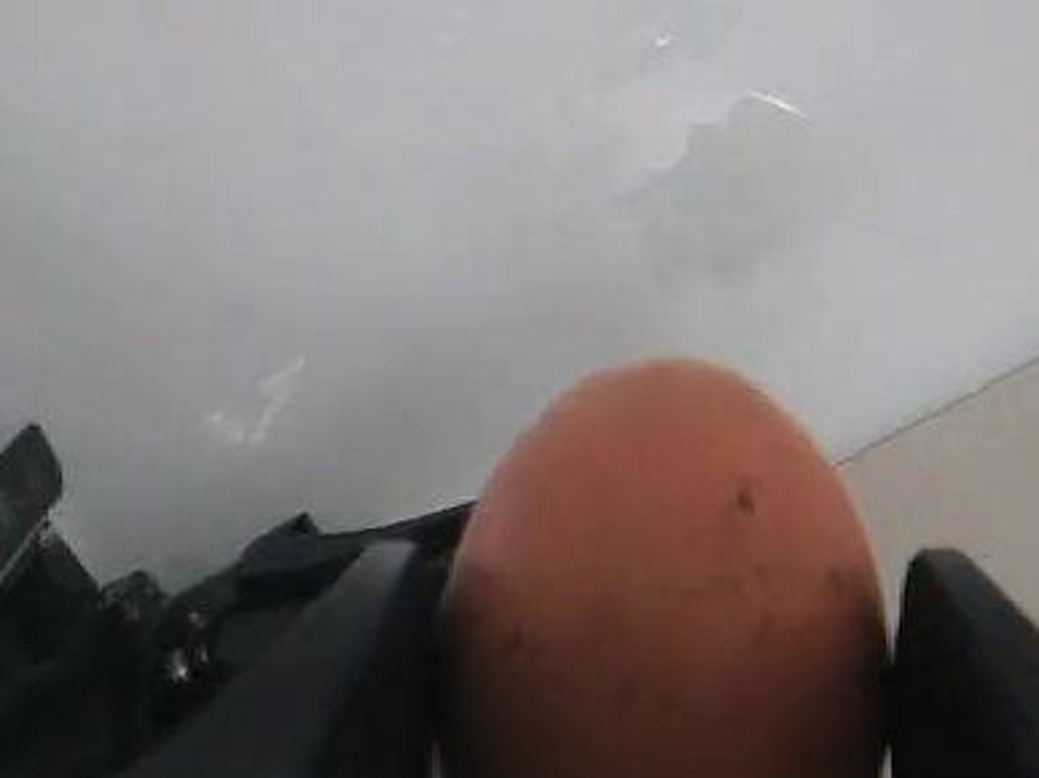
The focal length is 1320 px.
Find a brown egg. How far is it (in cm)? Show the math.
Position in the image: (667, 613)
Opposite edges: (447, 674), (881, 674)
Size in the image = 881 - 447 = 434 px
Real size ~ 3.6 cm
Distance = focal length * real size / size in the image = 1320 * 3.6 / 434 = 10.9 cm
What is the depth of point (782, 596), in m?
0.105
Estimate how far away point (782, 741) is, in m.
0.101
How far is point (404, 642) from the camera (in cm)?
10.5
